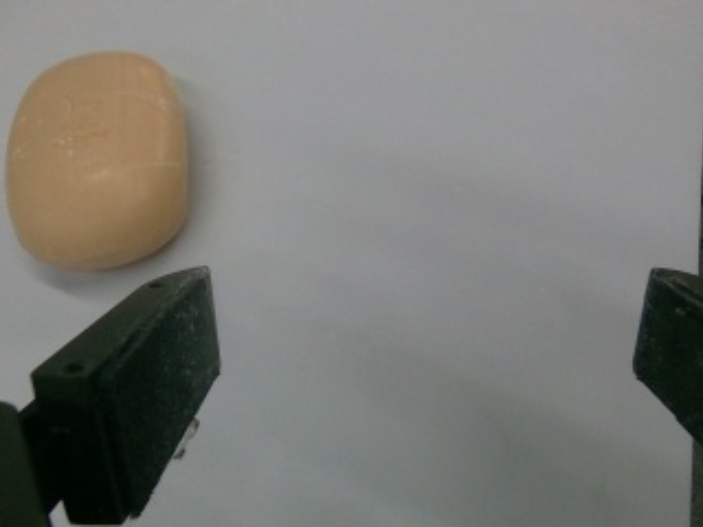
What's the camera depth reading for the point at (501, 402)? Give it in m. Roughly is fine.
Around 0.13m.
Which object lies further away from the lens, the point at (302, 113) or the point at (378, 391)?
The point at (302, 113) sits farther back.
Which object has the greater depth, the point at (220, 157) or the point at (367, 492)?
Looks like the point at (220, 157).
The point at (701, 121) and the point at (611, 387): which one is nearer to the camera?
Should be the point at (611, 387).
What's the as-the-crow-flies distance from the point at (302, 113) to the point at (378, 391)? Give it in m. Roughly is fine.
Roughly 0.11m.
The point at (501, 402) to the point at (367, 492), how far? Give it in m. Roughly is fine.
That's roughly 0.04m.
